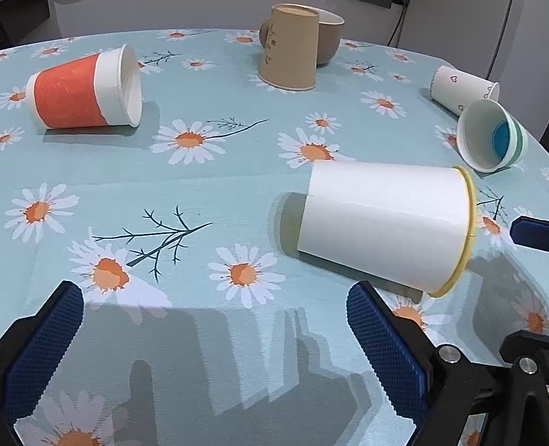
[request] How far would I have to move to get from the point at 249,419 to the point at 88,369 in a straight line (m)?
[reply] 0.079 m.
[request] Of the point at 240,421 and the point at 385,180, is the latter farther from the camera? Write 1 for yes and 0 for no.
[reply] 1
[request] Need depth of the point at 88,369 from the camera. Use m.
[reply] 0.128 m.
